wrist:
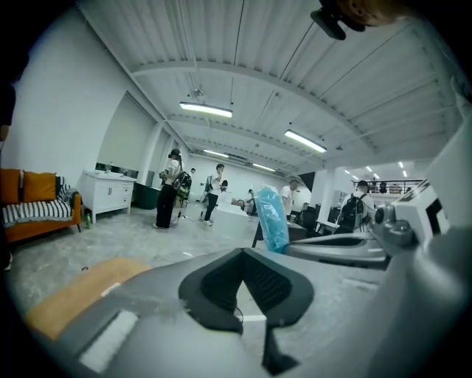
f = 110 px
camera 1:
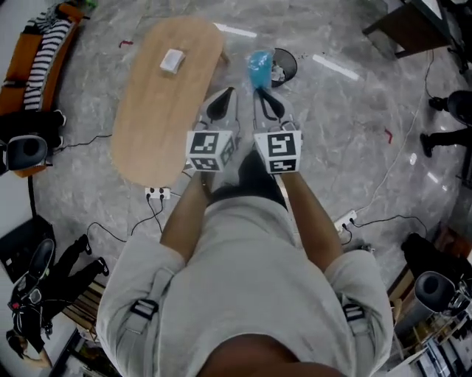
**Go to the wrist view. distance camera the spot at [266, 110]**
The z-distance from the camera to the spot at [266, 110] is 1.96 meters.

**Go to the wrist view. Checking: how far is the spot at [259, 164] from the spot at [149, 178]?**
The distance of the spot at [259, 164] from the spot at [149, 178] is about 4.36 meters.

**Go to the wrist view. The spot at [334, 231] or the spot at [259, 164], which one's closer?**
Between the spot at [259, 164] and the spot at [334, 231], the one closer to the camera is the spot at [334, 231].

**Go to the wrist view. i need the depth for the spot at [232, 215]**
The camera is separated from the spot at [232, 215] by 2.37 meters.

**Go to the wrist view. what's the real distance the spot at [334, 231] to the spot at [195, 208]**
The distance of the spot at [334, 231] from the spot at [195, 208] is about 4.68 meters.

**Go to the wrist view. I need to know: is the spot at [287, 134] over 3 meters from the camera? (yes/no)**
no

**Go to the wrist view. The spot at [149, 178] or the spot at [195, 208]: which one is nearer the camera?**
Comparing the spot at [149, 178] with the spot at [195, 208], the nearer to the camera is the spot at [149, 178].

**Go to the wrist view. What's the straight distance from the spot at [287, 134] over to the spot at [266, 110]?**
A straight line from the spot at [287, 134] to the spot at [266, 110] would be 0.70 meters long.

